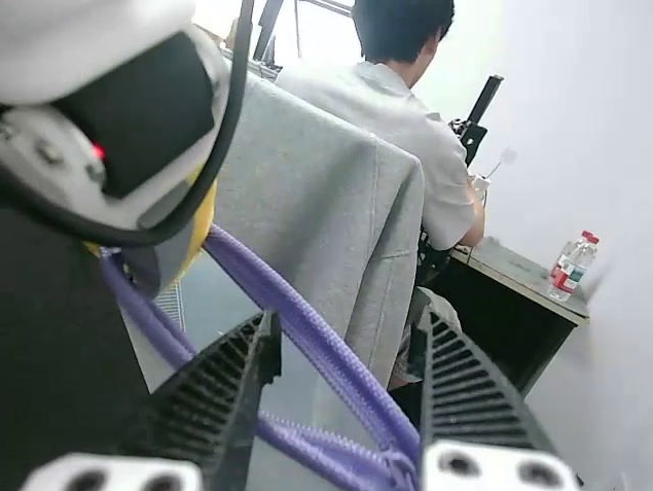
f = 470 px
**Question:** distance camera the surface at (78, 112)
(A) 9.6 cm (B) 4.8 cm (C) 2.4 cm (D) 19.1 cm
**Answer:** A

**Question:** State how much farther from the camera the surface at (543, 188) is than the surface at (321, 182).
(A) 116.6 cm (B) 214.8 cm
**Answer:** A

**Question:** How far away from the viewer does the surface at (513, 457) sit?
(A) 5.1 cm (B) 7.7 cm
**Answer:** B

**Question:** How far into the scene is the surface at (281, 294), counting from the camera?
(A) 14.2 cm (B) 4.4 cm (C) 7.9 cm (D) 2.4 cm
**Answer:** A

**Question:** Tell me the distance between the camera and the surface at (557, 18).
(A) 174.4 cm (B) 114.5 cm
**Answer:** A

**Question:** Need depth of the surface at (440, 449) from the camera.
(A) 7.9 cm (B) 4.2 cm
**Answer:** A

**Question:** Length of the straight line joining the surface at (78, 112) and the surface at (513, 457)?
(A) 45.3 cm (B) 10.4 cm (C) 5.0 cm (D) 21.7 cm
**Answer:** B

